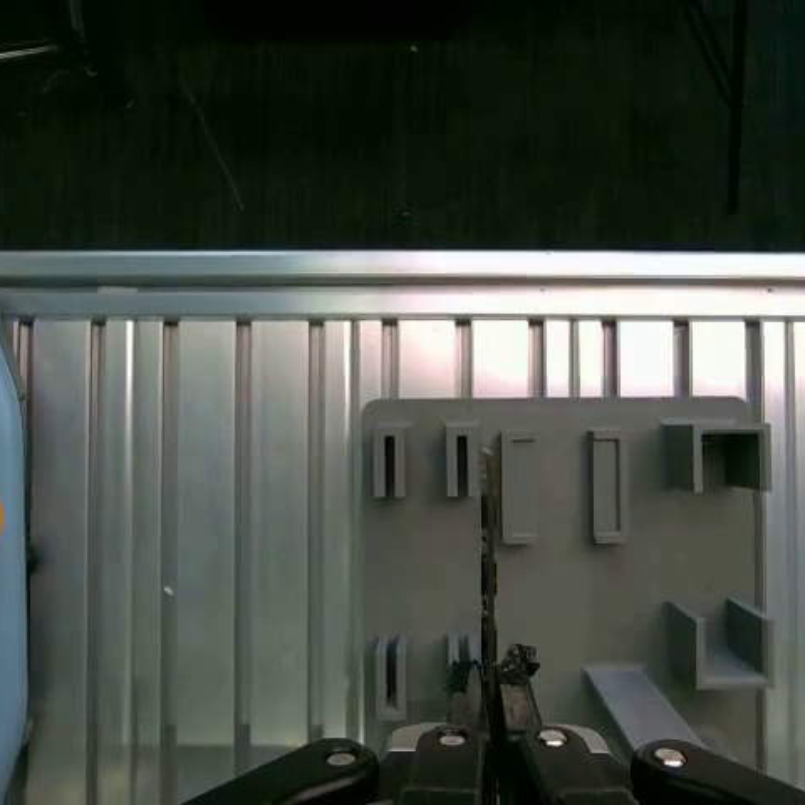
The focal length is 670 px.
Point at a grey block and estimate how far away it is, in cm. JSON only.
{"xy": [727, 460], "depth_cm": 35.0}
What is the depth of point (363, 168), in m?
1.174
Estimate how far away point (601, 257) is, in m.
0.361
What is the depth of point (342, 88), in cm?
117.8
